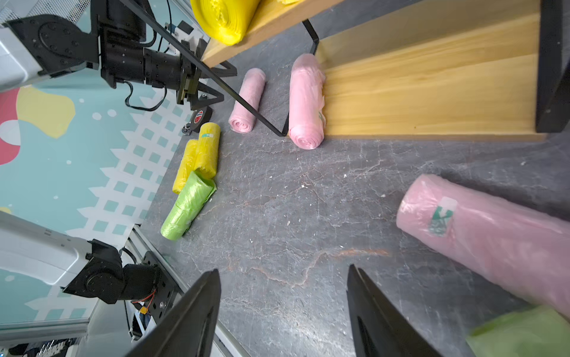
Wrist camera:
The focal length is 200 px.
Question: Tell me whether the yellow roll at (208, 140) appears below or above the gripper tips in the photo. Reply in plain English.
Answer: In the photo, the yellow roll at (208, 140) is above the gripper tips.

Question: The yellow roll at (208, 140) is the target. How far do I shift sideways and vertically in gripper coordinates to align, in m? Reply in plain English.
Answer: The alignment correction needed for the yellow roll at (208, 140) in the tool frame is 0.176 m left and 0.061 m down.

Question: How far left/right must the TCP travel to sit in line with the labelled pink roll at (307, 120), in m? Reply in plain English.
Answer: The left-right offset of the labelled pink roll at (307, 120) with respect to the end effector is 0.034 m right.

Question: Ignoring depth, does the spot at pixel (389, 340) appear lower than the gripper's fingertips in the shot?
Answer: Yes.

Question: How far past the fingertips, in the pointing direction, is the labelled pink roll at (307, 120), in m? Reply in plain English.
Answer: The fingertips would draw level with the labelled pink roll at (307, 120) after a forward move of 0.203 m.

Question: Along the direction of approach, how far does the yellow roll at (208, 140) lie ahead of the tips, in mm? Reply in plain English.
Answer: The approach depth from the fingertips to the yellow roll at (208, 140) is about 396 mm.

